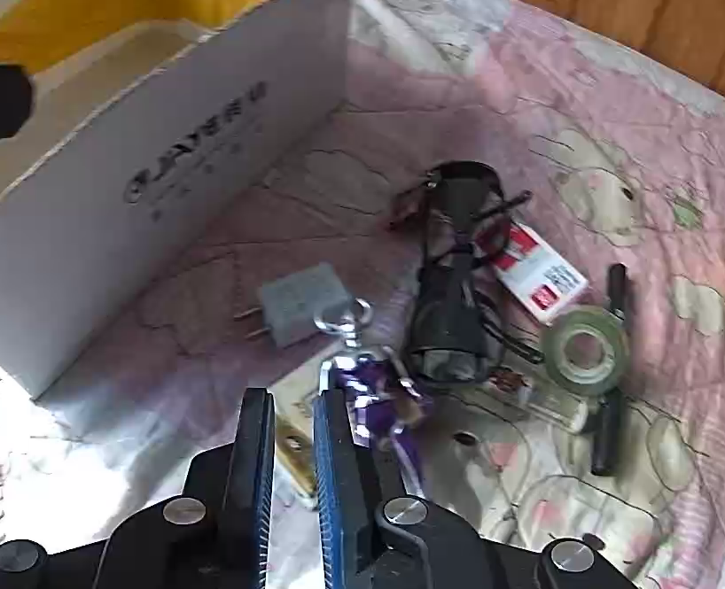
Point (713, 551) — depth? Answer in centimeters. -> About 21.8 centimeters
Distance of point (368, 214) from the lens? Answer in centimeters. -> About 32.0 centimeters
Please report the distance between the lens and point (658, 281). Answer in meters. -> About 0.317 meters
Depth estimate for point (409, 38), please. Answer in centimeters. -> About 44.6 centimeters
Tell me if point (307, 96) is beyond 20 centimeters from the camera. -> Yes
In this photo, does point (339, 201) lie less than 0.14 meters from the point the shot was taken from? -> No
